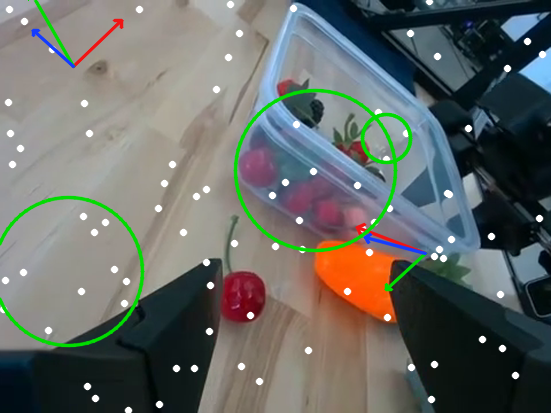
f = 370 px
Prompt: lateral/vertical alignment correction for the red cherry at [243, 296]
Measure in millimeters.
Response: Left: 23 mm; down: 32 mm.

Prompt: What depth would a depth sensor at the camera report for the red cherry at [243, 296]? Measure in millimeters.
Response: 156 mm.

